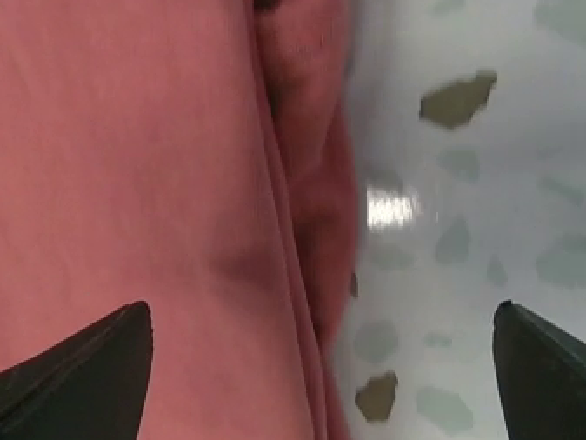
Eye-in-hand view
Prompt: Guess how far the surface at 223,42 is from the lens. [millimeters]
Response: approx. 153 mm

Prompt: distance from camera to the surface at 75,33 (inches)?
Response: approx. 6.6 in

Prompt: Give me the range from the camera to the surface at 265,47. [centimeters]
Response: approx. 15.4 cm

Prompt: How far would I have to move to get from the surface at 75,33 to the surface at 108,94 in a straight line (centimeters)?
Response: approx. 1.6 cm

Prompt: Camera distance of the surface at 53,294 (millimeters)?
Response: approx. 205 mm

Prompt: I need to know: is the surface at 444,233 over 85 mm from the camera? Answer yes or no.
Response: yes

